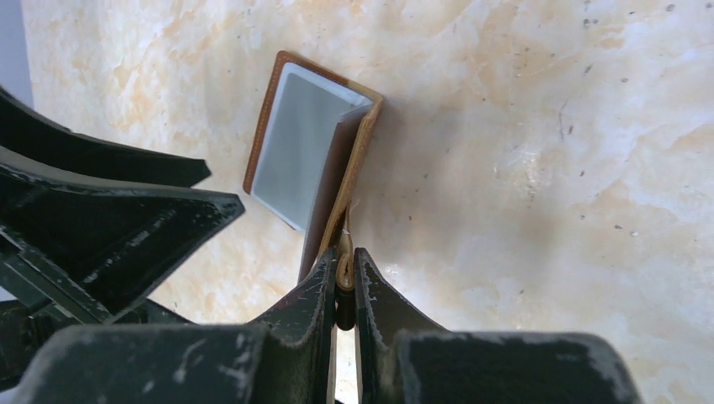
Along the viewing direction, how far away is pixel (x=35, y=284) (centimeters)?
14.1 centimeters
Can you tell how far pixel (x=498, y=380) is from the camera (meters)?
0.031 meters
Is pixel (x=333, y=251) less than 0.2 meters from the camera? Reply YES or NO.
YES
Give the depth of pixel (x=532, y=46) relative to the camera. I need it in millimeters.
154 millimeters
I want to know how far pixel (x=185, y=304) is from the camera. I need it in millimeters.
357 millimeters
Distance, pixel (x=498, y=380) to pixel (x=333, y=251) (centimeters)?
10.7 centimeters
